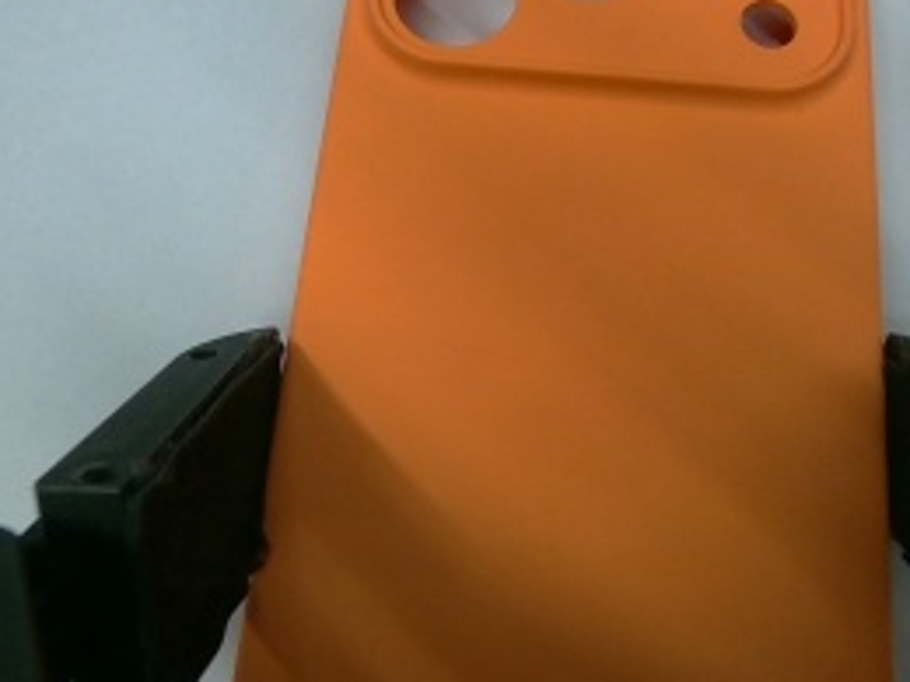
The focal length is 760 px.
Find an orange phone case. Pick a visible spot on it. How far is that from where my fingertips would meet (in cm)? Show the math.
Where the fingertips would meet: at (560, 359), depth ≈ 11.2 cm
Orange phone case: at (579, 501), depth ≈ 8.0 cm
Forward = object depth − fingertip depth = 8.0 − 11.2 = -3.2 cm
Right of the fingertips ≈ 0.0 cm
Down from the fingertips ≈ 1.3 cm
Straight-line distance = √(forward² + right² + down²) = √((-3.2)² + 0.0² + 1.3²) = 3.5 cm
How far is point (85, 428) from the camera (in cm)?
10.5
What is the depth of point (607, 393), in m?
0.083
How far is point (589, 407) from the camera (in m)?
0.083
